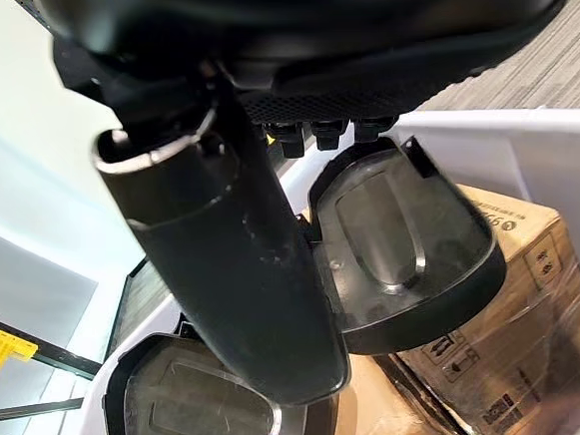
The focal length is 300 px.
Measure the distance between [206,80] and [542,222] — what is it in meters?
0.24

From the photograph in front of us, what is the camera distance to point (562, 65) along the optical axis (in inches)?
35.87

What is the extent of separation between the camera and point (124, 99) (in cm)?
4.9

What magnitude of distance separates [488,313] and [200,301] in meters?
0.21

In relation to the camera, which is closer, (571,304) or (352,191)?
(571,304)

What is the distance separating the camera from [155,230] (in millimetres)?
50

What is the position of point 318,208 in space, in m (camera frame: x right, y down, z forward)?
(0.035, -0.011, 0.359)

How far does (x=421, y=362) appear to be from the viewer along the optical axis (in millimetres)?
192

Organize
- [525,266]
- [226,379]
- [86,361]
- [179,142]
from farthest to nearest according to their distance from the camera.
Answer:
[86,361] → [226,379] → [525,266] → [179,142]

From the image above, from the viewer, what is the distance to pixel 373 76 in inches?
2.04

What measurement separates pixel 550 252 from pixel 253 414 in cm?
25.4

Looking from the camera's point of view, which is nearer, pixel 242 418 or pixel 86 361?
pixel 242 418

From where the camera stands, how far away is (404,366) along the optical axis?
0.23 meters

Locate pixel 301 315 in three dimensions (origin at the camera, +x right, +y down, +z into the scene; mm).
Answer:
(2, 20, 60)

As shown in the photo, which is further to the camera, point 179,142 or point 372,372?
point 372,372

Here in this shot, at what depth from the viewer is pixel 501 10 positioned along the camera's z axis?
4.3cm

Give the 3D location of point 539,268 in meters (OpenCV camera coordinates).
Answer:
(0.169, 0.035, 0.200)

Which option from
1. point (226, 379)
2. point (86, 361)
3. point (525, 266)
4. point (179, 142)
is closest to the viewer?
point (179, 142)

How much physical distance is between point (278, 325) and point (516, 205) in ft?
0.77

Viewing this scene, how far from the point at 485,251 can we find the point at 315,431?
6.70 inches

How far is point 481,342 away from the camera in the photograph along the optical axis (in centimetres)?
19.9

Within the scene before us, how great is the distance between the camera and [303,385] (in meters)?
0.07

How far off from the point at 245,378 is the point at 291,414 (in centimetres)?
19.4
